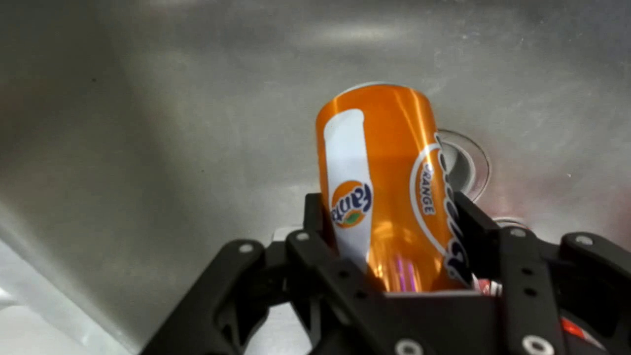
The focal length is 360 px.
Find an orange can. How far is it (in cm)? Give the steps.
Position in the image: (390, 162)
Opposite edges: (324, 205), (448, 179)
Apparent span = sqrt((448 - 324)**2 + (205 - 179)**2) = 127 px
Physical span ~ 5.1 cm
Distance = focal length * physical span / apparent span = 360 * 5.1 / 127 = 14.5 cm
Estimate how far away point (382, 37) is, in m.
0.198
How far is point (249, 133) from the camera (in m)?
0.242
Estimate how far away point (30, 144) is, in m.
0.124
